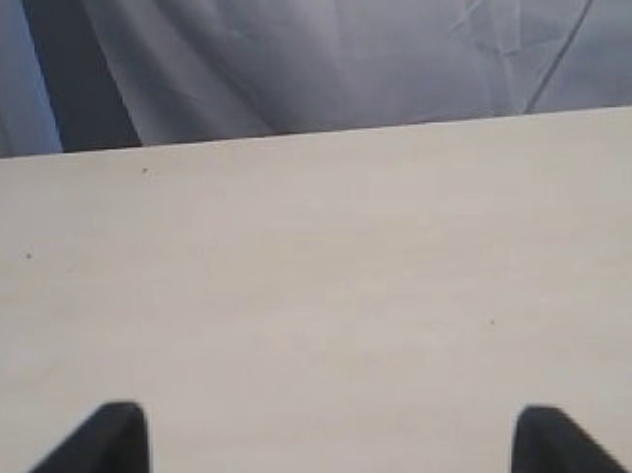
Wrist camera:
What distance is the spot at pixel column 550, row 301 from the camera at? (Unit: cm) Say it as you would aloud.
forty-eight centimetres
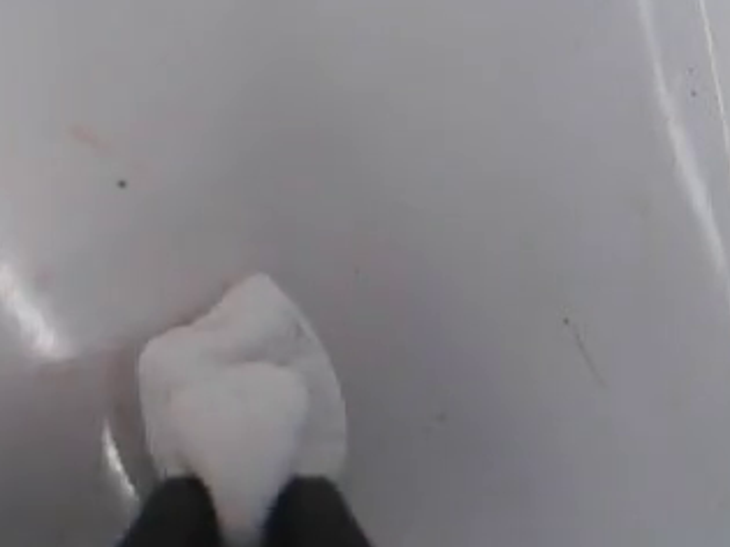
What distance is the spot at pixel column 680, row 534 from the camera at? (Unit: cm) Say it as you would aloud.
twenty-two centimetres
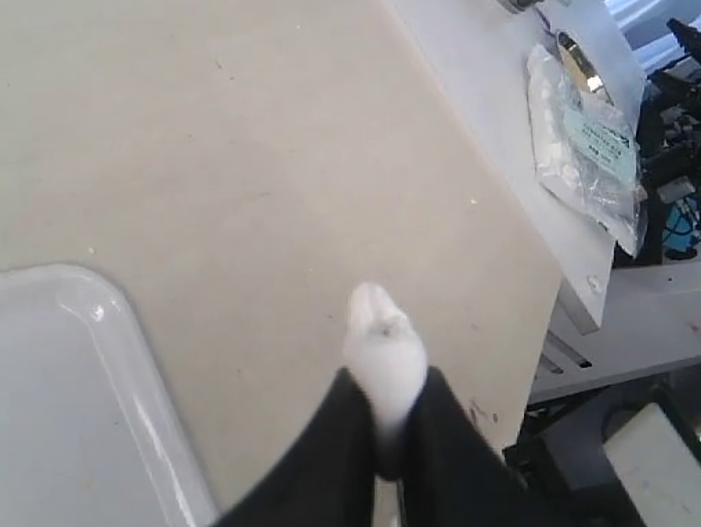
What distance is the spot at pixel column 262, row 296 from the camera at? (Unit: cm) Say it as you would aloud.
forty-three centimetres
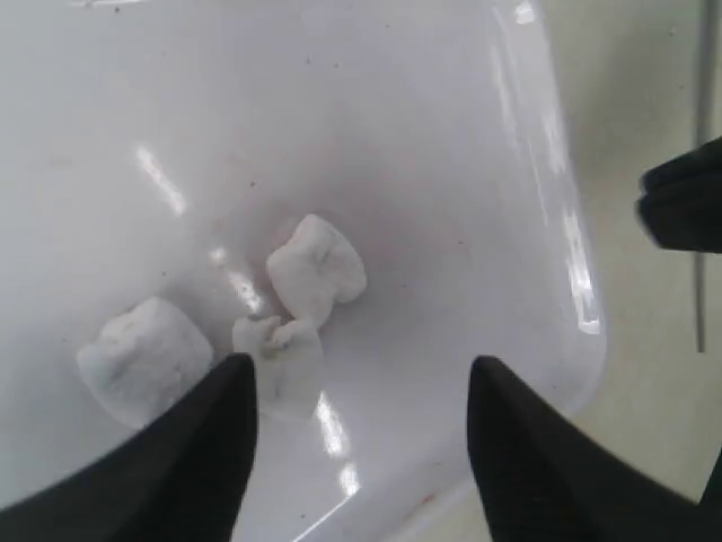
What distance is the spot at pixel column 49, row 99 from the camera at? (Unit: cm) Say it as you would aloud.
thirteen centimetres
